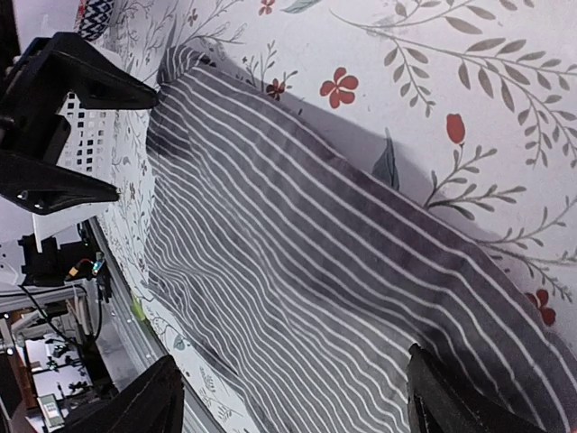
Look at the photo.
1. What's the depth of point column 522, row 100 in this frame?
The estimated depth of point column 522, row 100 from the camera is 6.8 cm.
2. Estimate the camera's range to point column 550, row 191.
Point column 550, row 191 sits 6.6 cm from the camera.
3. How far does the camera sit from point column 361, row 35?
Point column 361, row 35 is at a depth of 10.1 cm.
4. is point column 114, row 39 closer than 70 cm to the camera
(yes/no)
Yes
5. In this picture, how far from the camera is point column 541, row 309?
The distance from the camera to point column 541, row 309 is 6.9 cm.
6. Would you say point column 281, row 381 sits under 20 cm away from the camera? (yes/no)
Yes
